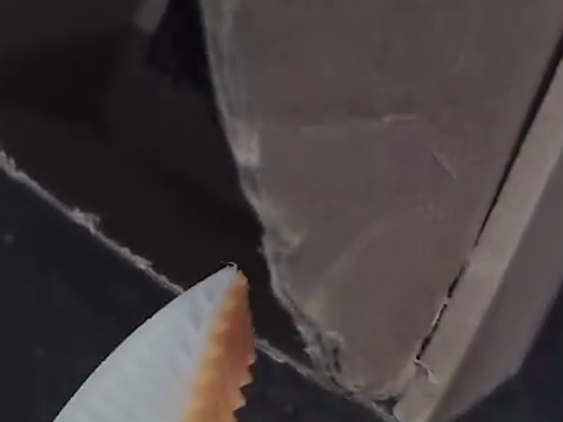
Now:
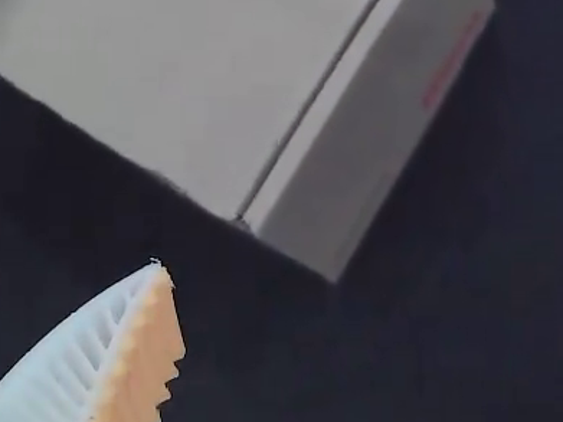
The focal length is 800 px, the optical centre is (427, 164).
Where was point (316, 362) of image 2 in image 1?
out of view
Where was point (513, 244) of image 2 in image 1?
out of view
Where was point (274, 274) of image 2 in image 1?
hidden
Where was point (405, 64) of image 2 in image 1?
out of view
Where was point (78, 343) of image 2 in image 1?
on the gripper
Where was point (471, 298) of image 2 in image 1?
out of view
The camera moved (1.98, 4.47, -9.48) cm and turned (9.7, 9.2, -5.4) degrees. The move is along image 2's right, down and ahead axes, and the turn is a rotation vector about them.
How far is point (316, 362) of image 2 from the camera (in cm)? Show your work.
In image 1: out of view, so can't triangulate
Estimated depth ≈ 28.7 cm
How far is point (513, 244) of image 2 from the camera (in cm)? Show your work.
In image 1: out of view, so can't triangulate
Estimated depth ≈ 29.1 cm
